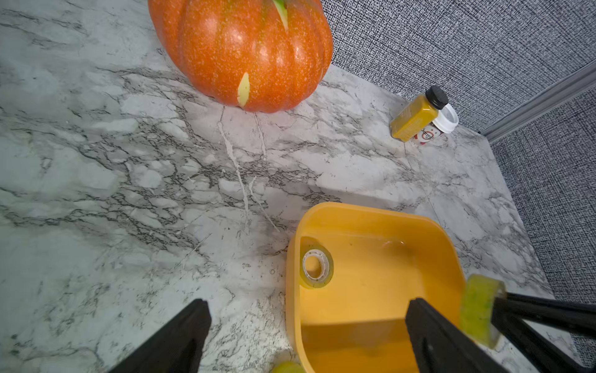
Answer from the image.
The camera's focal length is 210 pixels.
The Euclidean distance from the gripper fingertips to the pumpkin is 0.229 m.
